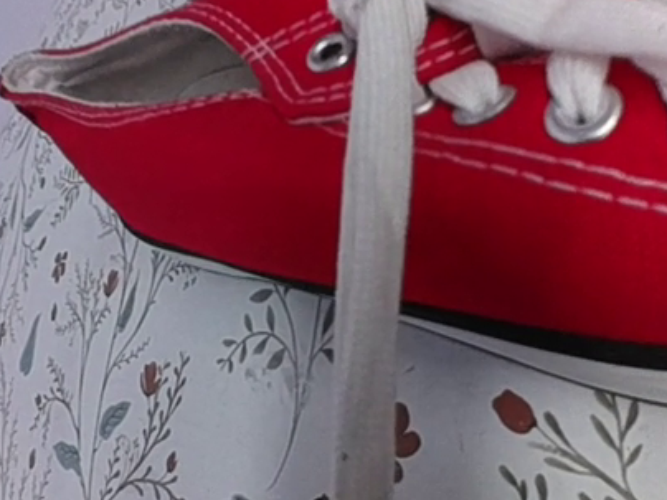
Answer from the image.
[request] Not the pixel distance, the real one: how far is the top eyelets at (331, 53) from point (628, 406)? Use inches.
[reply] About 3.1 in apart.
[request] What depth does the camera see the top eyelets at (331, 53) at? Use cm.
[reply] Close to 9.1 cm.
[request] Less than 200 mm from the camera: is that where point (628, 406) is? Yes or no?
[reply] Yes
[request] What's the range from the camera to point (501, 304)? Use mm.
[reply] The camera is 72 mm from point (501, 304).
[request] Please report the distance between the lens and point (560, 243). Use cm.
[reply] Roughly 6.1 cm.
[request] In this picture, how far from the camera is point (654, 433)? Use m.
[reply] That's 0.081 m.
